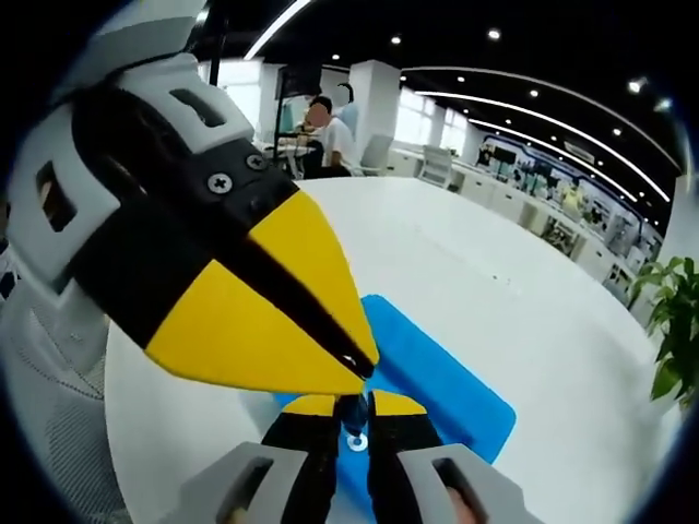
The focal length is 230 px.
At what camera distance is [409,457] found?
47 mm

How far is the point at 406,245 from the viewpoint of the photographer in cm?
41.9

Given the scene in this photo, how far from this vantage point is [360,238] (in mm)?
416

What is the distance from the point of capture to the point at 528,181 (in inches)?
142.51

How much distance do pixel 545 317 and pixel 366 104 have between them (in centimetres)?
372.7

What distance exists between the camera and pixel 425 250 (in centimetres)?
41.2

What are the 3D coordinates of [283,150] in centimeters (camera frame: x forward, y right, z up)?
(181.9, -63.3, 115.6)

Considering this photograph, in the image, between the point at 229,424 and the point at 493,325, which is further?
the point at 493,325

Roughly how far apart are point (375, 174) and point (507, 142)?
4833mm

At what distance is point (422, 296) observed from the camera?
303 mm

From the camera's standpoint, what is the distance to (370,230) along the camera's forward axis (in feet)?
1.481

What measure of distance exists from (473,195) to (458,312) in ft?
8.000

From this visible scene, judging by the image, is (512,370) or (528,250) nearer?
(512,370)

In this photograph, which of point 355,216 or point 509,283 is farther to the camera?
point 355,216

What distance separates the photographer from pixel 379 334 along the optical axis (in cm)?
21.4

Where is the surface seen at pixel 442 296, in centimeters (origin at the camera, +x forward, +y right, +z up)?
(30.7, 12.6, -2.8)

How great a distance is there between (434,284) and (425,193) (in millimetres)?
585

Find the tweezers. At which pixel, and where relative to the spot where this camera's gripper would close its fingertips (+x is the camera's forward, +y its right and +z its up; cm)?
(355, 417), offset (-4.1, -0.3, 0.2)
